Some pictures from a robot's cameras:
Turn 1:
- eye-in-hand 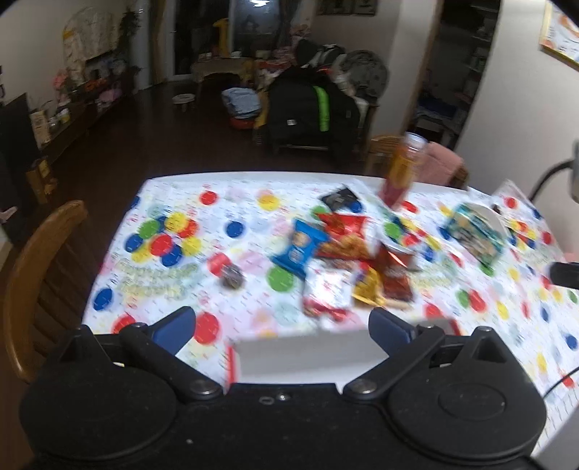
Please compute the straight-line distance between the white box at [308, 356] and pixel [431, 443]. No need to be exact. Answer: 27 cm
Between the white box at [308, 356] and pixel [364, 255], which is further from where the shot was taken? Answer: Pixel [364, 255]
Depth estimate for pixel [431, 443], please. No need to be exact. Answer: 4 cm
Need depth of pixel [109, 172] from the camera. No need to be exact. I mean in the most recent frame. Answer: 177 cm
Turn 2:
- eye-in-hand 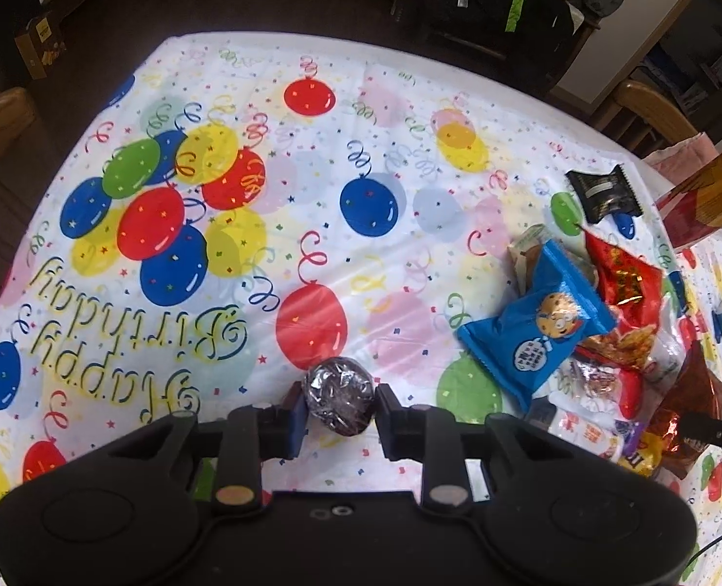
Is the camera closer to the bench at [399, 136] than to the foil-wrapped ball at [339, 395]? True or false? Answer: False
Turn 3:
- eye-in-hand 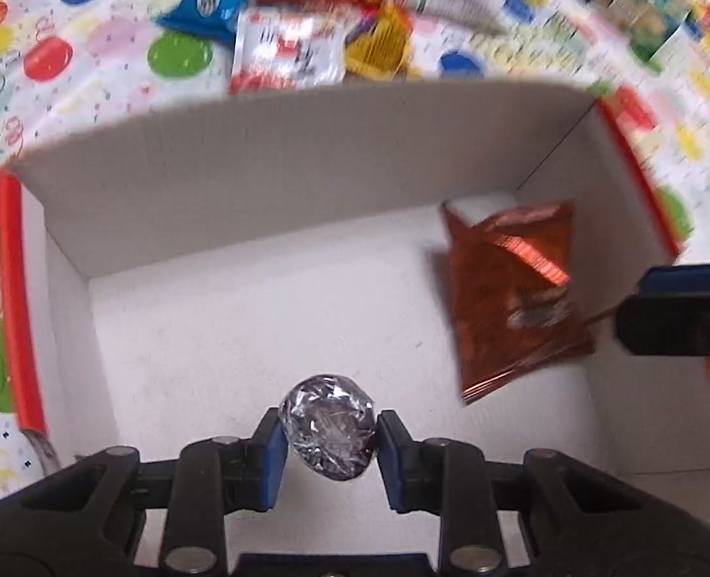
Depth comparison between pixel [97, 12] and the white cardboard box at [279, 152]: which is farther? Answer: Pixel [97, 12]
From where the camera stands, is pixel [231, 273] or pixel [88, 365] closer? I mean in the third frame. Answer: Pixel [88, 365]
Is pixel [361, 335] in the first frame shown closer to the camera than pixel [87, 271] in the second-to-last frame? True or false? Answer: False
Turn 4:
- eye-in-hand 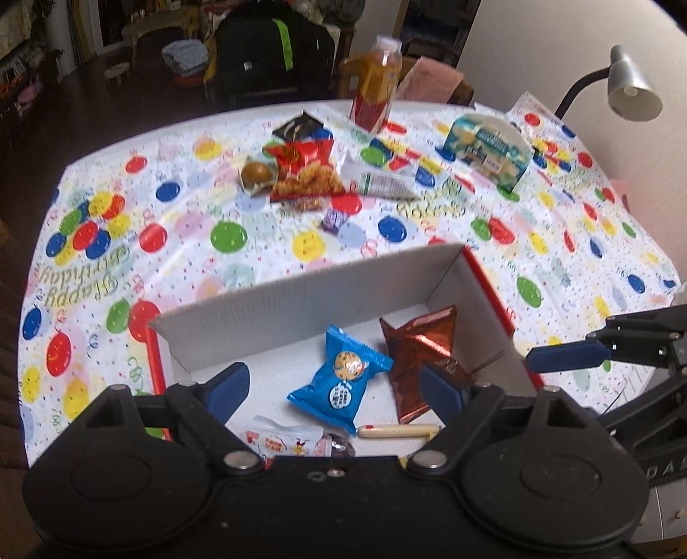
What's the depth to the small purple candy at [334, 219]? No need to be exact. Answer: 40 cm
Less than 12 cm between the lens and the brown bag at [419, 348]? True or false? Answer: False
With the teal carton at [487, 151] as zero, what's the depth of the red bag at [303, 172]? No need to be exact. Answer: -10 cm
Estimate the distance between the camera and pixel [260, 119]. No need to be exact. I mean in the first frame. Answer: 194 cm
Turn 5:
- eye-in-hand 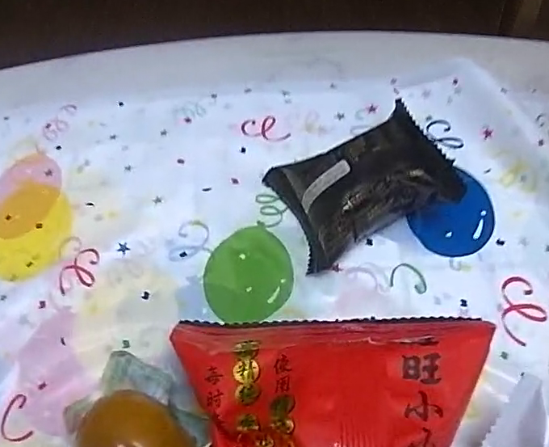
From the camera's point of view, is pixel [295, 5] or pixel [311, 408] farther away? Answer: Pixel [295, 5]
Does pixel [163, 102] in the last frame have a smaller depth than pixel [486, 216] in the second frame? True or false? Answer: False
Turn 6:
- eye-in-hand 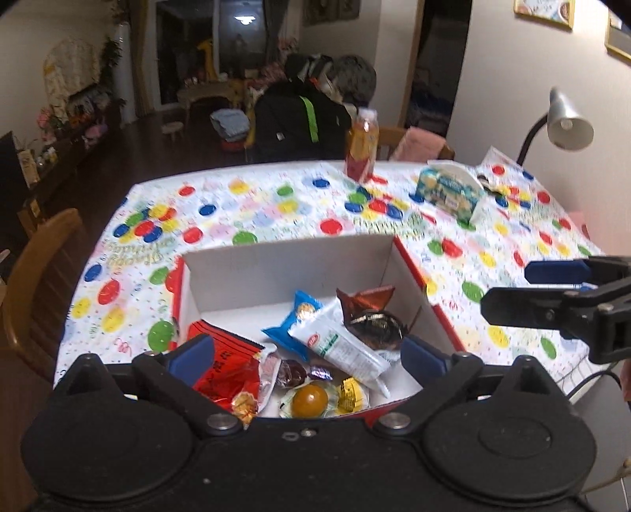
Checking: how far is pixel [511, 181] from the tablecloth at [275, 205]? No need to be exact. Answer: 74 cm
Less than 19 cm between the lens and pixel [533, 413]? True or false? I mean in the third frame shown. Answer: False
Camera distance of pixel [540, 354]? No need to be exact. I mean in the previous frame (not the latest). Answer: 22 cm
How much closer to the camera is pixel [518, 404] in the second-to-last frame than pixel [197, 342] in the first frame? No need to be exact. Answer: 16 cm
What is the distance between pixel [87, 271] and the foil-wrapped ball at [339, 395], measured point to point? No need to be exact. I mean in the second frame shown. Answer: 17 cm
